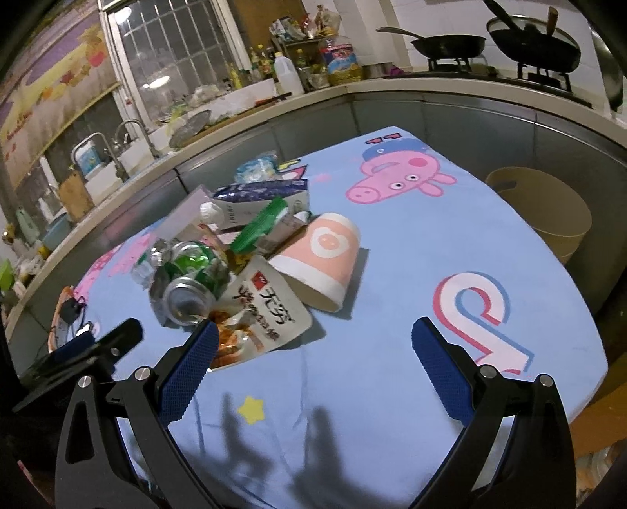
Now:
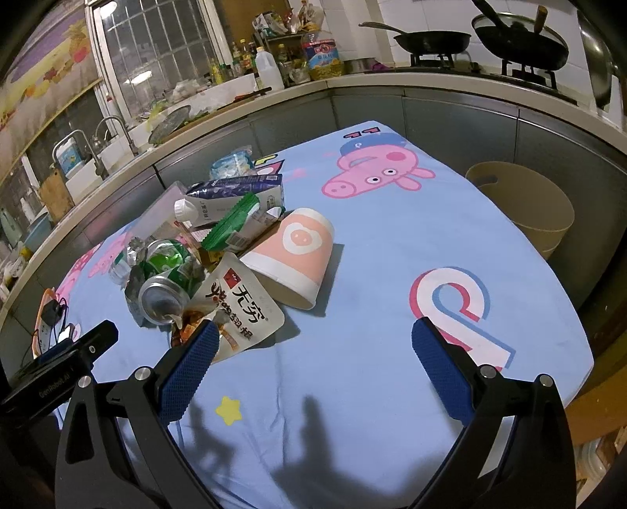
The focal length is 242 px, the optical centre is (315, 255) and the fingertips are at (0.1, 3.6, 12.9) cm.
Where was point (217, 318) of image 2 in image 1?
[244, 320]
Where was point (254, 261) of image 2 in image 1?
[283, 264]
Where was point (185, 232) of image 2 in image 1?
[210, 234]
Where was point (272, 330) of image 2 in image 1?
[299, 332]
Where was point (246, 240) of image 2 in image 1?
[274, 243]
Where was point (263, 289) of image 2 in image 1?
[291, 291]
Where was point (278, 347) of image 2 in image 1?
[304, 349]
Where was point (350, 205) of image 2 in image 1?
[374, 210]
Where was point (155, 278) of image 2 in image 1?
[181, 279]
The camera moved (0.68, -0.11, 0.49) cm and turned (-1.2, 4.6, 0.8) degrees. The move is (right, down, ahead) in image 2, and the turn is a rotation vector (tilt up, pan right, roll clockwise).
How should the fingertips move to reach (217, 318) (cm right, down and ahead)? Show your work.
In image 1: (244, 320)
Lens distortion: small
With the camera's turn undone = (244, 320) rotated by (1.2, -4.6, -0.8) degrees = (224, 317)
Disparity in x = 224 - 217 = 7 px, too small to triangulate
Depth by eye ≈ 20.1 cm
Right of the camera ≈ -8.9 cm
Down from the camera ≈ 5.8 cm
From the fingertips = (right, down, depth) - fingertips = (-8.9, 5.8, 20.1) - (0.1, 3.6, 12.9) = (-9.0, 2.2, 7.2) cm
Would closing now pinch that exact spot? no
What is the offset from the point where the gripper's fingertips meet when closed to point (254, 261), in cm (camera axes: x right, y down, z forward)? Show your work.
In image 1: (283, 264)
Lens distortion: small
With the camera's turn undone = (283, 264) rotated by (1.2, -4.6, -0.8) degrees = (263, 260)
Disparity in x = 263 - 254 = 9 px, too small to triangulate
Depth by eye ≈ 20.1 cm
Right of the camera = (x - centre x) × depth / focal length = (254 - 315) × 20.1 / 242 = -5.1 cm
Down from the camera = (y - centre y) × depth / focal length = (261 - 255) × 20.1 / 242 = 0.5 cm
From the fingertips = (right, down, depth) - fingertips = (-5.1, 0.5, 20.1) - (0.1, 3.6, 12.9) = (-5.2, -3.1, 7.2) cm
Would closing now pinch that exact spot? no
